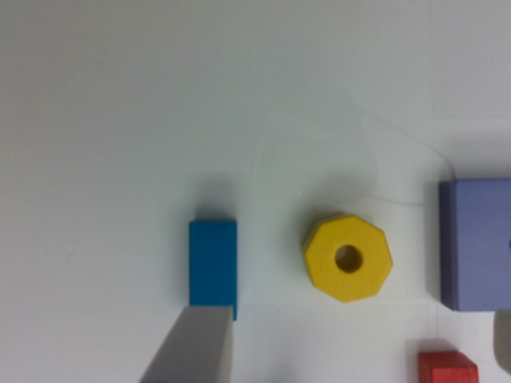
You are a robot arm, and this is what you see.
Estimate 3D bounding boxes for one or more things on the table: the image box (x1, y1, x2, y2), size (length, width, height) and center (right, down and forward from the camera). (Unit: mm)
- yellow heptagonal nut: [303, 215, 393, 303]; [50, 49, 29]; [56, 40, 307] mm

